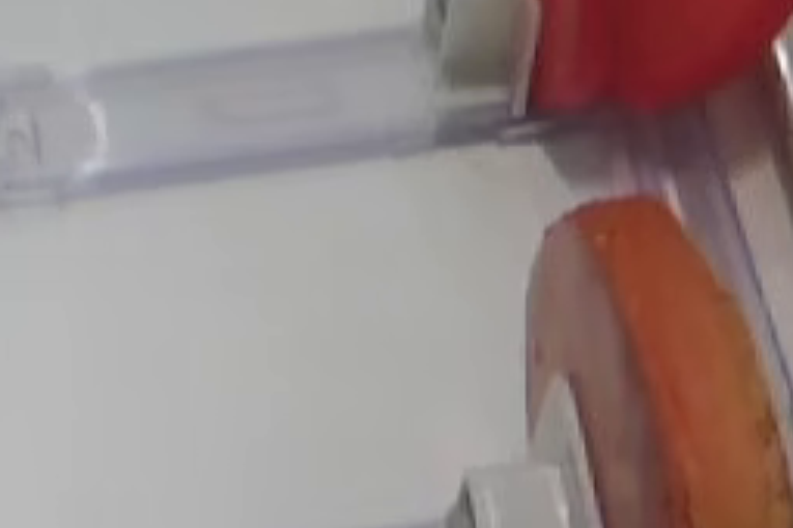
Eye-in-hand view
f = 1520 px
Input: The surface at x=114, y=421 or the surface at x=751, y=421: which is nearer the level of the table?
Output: surface at x=114, y=421
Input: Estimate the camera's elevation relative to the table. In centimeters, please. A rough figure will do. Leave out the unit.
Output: 31
